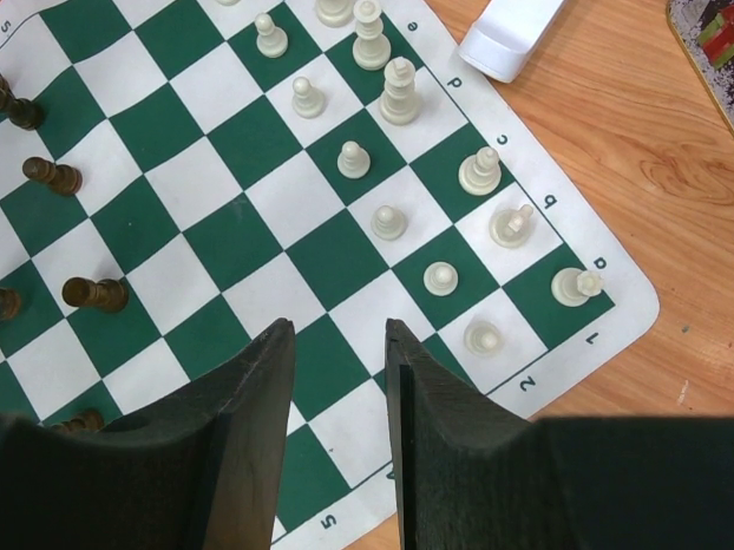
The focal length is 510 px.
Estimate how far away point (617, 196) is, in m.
0.241
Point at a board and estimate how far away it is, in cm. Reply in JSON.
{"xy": [215, 213], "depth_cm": 25.5}
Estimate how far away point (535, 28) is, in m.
0.234
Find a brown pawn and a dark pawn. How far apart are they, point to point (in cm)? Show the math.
Brown pawn: pixel (104, 295), depth ≈ 23.6 cm
Dark pawn: pixel (24, 115), depth ≈ 25.9 cm
Gap across the image ≈ 10.6 cm
Depth gap = 25.9 - 23.6 = 2.3 cm
Distance = √(gap across the image² + depth gap²) = √(10.6² + 2.3²) = 10.8 cm
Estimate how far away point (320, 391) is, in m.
0.240
